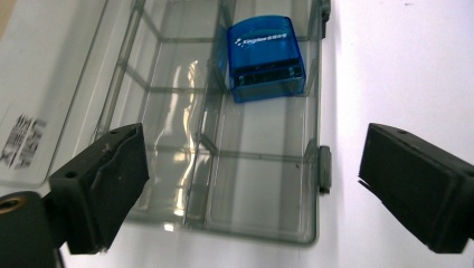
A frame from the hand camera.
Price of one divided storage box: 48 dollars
Q1. Give me the depth of the small translucent blue case near x=266, y=55.
A1. approx. 0.165 m

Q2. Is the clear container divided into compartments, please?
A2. Yes, it is

Q3. For a two-finger grasp, how wide is the small translucent blue case near x=266, y=55?
A3. approx. 0.049 m

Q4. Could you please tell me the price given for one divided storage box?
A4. 48 dollars

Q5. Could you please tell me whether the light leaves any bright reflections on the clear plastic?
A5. Yes, bright glare on the left

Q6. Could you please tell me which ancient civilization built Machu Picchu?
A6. The Inca

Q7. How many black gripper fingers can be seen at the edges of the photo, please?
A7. Two

